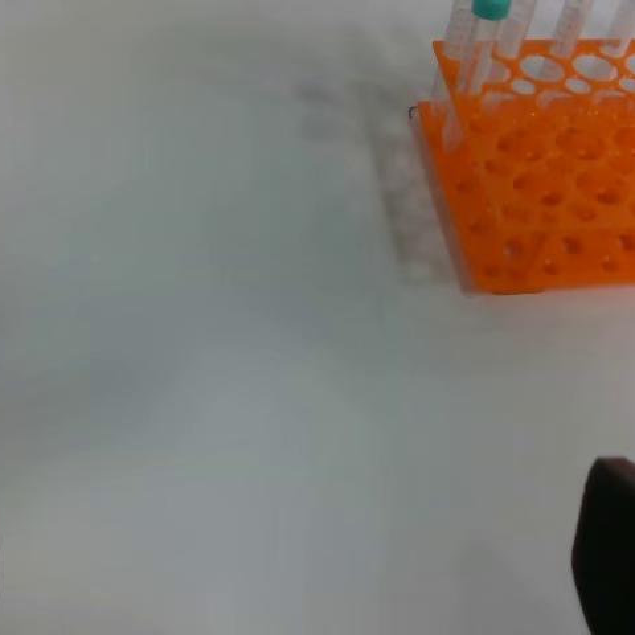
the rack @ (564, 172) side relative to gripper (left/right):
right
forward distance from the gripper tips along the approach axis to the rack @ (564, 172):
28.4cm
